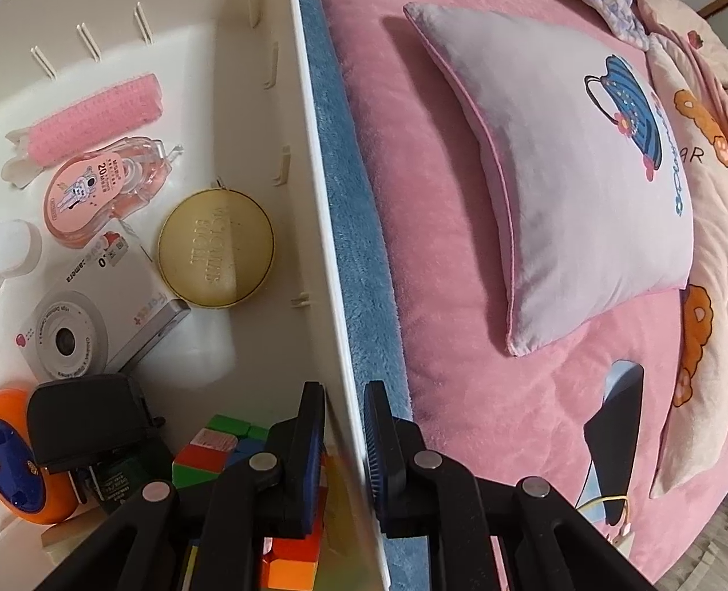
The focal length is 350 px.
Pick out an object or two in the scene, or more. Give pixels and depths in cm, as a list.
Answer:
- white bin [312, 171]: 8.4 cm
- correction tape [103, 189]: 12.8 cm
- pink bed [423, 240]: 33.3 cm
- pillow [577, 165]: 25.4 cm
- colour cube [217, 449]: 11.6 cm
- pink roller [97, 123]: 12.6 cm

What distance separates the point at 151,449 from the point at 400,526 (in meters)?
0.12

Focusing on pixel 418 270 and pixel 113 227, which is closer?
pixel 113 227

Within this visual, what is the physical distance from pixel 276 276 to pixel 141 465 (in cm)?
10.5

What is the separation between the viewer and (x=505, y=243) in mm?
312

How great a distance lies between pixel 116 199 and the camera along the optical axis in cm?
13.0

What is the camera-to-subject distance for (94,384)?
0.10 meters

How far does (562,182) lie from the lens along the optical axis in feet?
0.86

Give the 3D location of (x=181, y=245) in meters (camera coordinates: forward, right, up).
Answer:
(0.136, -0.078, 0.022)

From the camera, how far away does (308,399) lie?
0.10 meters

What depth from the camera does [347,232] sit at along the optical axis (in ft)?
0.55

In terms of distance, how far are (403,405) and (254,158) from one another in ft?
0.48

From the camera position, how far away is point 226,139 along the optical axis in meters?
0.16

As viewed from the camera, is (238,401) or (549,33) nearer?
(238,401)

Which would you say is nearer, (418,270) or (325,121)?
(325,121)

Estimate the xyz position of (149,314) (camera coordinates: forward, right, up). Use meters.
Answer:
(0.130, -0.091, -0.008)

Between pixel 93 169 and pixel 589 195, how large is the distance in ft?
1.18

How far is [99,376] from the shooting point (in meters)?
0.11
